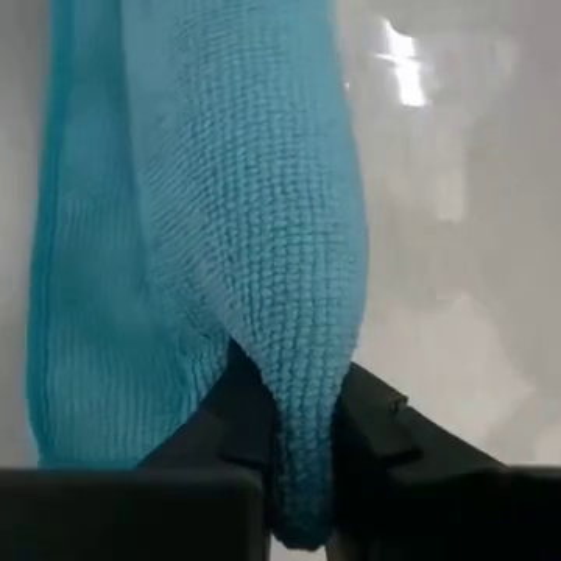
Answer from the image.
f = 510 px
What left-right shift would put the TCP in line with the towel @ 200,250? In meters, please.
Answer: 0.018 m to the left
